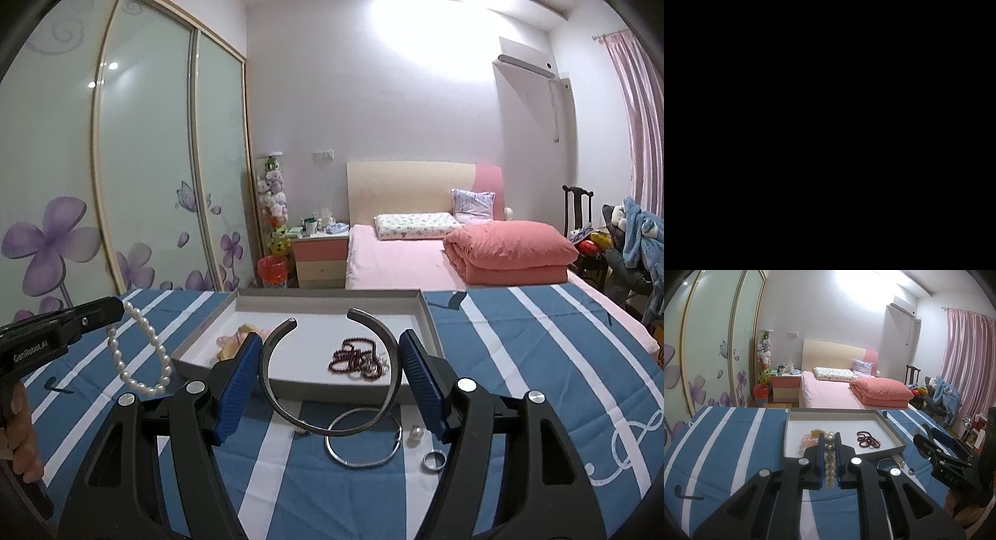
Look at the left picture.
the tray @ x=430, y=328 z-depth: 319 mm
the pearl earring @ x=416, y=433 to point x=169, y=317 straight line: 467 mm
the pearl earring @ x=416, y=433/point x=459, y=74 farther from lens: point x=459, y=74
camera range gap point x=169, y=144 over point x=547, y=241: 168 mm
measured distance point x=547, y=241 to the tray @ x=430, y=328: 1160 mm
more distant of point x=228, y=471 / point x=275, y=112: point x=275, y=112
